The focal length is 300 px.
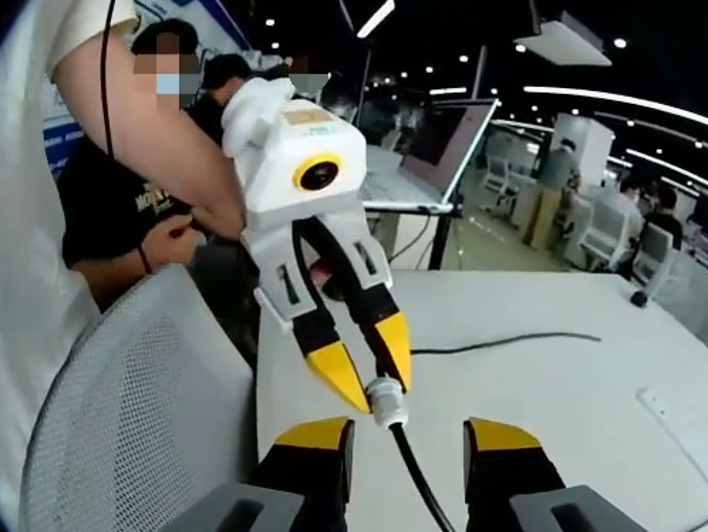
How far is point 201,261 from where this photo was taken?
92.7 centimetres

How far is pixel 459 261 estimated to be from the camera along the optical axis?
251.0 centimetres

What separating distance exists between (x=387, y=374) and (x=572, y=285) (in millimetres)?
758

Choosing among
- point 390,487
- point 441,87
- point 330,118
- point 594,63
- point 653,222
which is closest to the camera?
point 330,118

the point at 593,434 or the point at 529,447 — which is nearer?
the point at 529,447

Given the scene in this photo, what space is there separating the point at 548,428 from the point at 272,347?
1.238 ft

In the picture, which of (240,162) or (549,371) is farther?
(549,371)

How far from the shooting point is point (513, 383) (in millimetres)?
354

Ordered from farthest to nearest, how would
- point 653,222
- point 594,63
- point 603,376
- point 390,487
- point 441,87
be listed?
point 441,87 → point 594,63 → point 653,222 → point 603,376 → point 390,487

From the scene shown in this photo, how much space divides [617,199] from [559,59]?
179.2 cm

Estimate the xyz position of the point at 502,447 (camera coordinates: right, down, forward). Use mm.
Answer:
(45, 57, 73)

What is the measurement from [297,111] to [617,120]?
6.181 metres

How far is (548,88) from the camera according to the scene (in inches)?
139.19

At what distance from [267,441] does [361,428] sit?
0.331ft

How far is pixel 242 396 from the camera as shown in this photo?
0.309m

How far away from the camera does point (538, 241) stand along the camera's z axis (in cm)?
302.1

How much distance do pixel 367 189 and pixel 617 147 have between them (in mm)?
5905

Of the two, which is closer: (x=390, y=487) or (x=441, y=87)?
(x=390, y=487)

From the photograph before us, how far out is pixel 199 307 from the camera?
0.932 feet

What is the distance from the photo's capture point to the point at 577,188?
2.676 metres

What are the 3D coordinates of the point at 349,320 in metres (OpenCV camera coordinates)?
(-0.008, 0.083, 0.454)

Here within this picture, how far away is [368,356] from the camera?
0.389 meters

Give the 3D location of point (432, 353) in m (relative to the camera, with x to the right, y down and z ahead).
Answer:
(0.111, 0.125, 0.405)
